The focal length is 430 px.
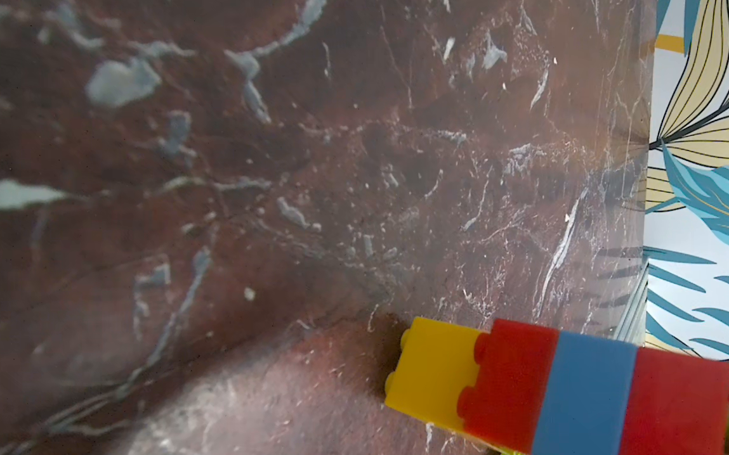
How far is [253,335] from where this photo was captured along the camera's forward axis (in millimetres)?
112

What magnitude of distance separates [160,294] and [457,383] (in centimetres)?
8.1

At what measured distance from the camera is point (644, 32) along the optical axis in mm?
466

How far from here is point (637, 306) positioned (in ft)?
1.925

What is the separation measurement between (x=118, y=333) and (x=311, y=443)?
0.208 feet

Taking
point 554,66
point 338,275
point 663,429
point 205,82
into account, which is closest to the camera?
point 663,429

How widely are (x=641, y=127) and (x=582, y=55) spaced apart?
0.270 meters

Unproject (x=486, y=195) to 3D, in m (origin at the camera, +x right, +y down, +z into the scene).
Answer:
(0.060, -0.014, 0.203)

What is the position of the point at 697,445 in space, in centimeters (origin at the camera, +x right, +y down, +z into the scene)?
(7.0, 4.3, 7.6)

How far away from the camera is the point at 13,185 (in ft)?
0.262

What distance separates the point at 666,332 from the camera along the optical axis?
0.638 meters

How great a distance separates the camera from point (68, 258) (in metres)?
0.085

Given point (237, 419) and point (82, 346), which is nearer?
point (82, 346)

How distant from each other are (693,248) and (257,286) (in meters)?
0.700

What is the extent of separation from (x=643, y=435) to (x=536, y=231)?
184mm

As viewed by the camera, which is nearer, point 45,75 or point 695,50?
point 45,75

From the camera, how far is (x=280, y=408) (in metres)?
0.118

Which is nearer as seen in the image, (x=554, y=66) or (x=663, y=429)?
(x=663, y=429)

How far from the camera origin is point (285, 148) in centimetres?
11.8

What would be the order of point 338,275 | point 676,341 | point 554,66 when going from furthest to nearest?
point 676,341
point 554,66
point 338,275

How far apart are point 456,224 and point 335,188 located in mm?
71

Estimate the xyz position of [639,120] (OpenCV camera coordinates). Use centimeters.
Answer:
(32.6, -11.9, 48.2)

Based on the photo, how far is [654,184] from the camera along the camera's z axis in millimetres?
594
